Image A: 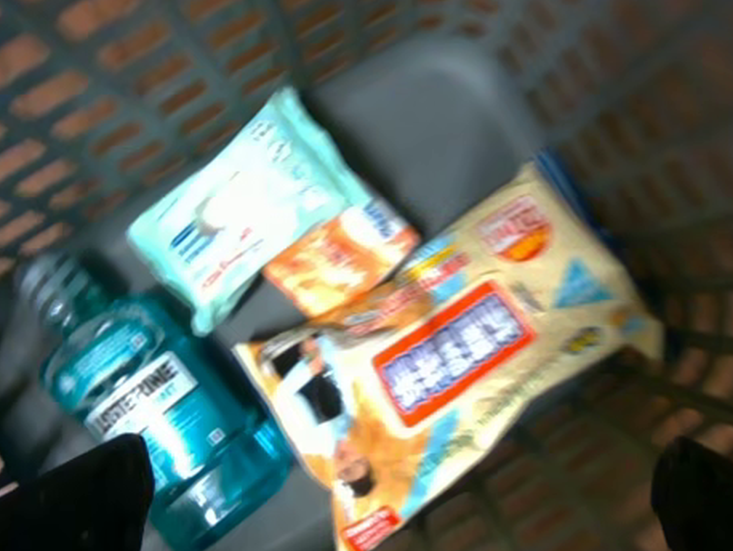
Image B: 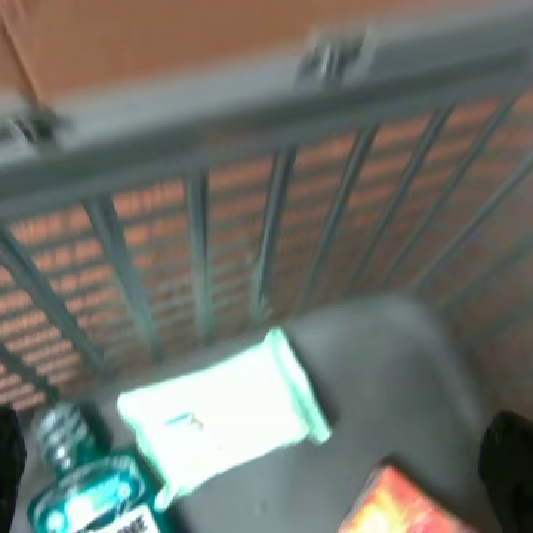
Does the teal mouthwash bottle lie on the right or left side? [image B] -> left
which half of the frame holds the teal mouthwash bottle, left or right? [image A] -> left
